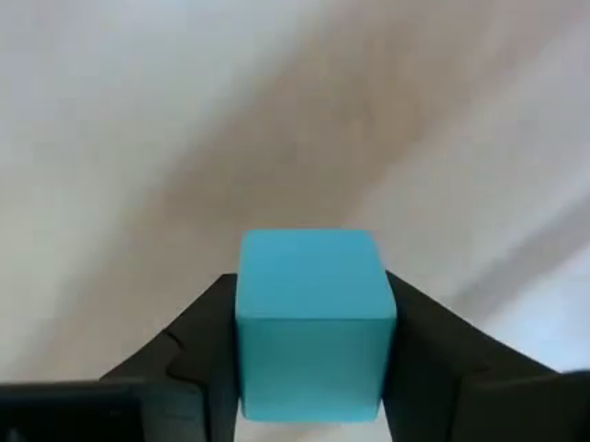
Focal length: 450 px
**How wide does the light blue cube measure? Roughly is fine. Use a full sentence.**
Side to side, the width of the light blue cube is about 1 inch.

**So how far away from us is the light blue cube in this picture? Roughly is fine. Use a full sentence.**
From the viewpoint of this photo, the light blue cube is 3 inches away.

